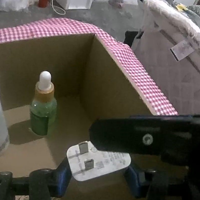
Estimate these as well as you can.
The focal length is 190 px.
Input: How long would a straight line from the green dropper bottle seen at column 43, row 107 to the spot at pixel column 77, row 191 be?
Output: approx. 10.8 cm
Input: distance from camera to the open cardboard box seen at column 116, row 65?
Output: approx. 19.6 cm
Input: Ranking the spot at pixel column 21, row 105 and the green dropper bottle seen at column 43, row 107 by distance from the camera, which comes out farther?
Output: the spot at pixel column 21, row 105
